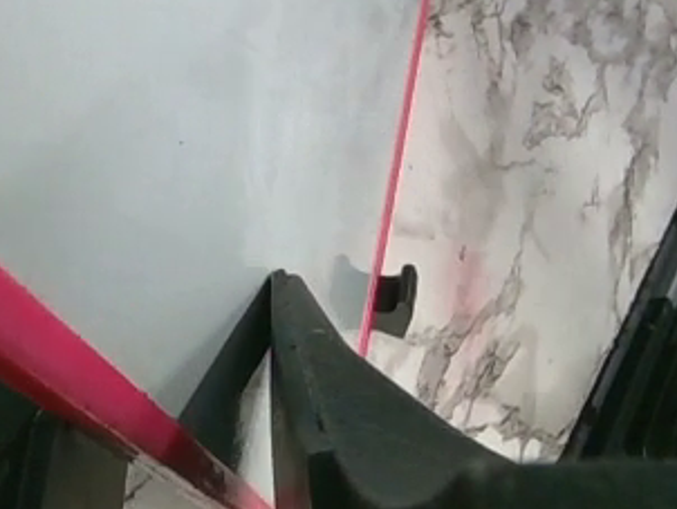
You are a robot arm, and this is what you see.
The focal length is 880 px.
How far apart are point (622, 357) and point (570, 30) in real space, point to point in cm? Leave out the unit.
17.0
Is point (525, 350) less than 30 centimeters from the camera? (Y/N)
N
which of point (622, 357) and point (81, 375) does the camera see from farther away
point (622, 357)
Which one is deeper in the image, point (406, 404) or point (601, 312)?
point (601, 312)
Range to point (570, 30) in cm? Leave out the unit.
47.2
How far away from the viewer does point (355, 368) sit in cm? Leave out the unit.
10.3
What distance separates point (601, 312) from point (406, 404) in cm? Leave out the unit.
38.4
